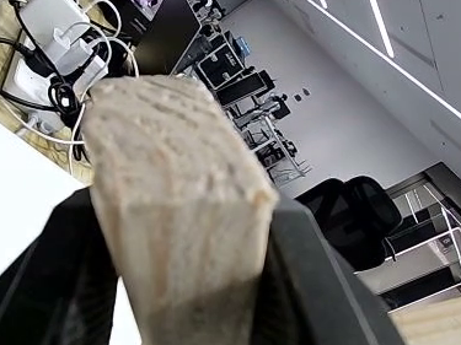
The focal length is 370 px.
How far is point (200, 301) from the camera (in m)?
0.06
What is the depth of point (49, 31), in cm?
51.5
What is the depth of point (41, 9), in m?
0.51
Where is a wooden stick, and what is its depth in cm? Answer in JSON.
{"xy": [185, 199], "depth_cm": 5.6}
